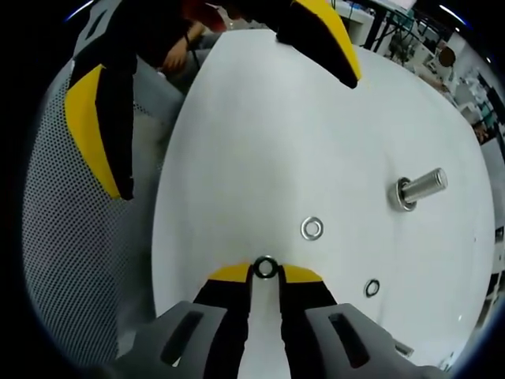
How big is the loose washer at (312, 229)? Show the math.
Actual size ≈ 1.9 cm
Endpoints: (312, 216), (312, 240)
Size in the image = 240 − 216 = 24 px
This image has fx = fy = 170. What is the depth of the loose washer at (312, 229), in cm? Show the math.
Distance from the camera = focal length × actual size / size in the image = 170 × 1.9 / 24 = 13.5 cm
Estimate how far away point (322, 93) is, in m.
0.170
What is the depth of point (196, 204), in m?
0.135
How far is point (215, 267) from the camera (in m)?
0.121
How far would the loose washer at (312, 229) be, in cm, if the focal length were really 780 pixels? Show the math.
Distance from the camera = focal length × actual size / size in the image = 780 × 1.9 / 24 = 61.8 cm
